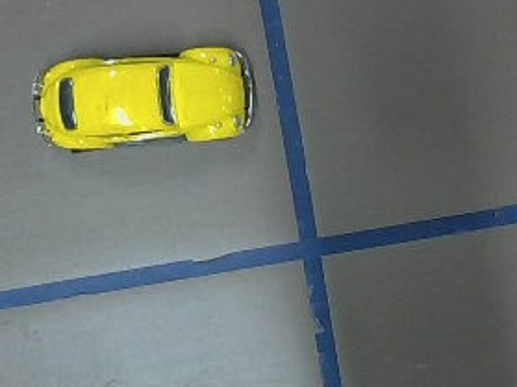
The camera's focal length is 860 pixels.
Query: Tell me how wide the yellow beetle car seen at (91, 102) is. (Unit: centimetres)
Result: For the yellow beetle car seen at (91, 102), the width is 4.1 cm.
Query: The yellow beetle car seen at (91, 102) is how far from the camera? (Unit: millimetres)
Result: Measured from the camera, the yellow beetle car seen at (91, 102) is 426 mm away.
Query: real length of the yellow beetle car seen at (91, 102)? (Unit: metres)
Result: Based on the photo, the length of the yellow beetle car seen at (91, 102) is estimated at 0.114 m.
